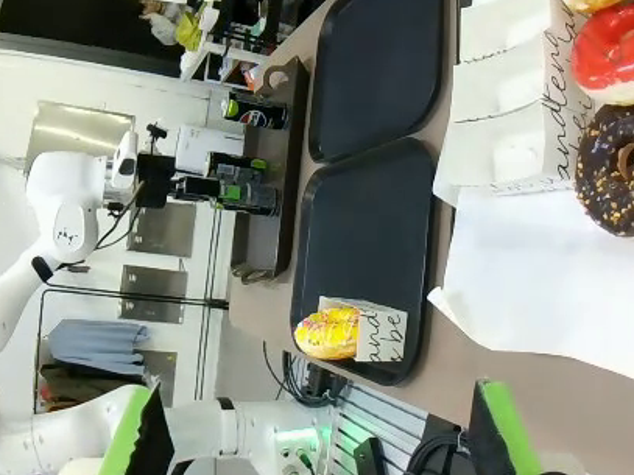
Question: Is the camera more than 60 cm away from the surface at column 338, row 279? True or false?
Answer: True

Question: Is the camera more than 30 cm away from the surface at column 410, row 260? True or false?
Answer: True

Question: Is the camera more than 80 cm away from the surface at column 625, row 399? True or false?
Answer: False

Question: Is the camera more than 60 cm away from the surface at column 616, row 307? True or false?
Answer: False

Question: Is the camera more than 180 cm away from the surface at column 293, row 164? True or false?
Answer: False

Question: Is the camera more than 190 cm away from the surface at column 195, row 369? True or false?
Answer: True

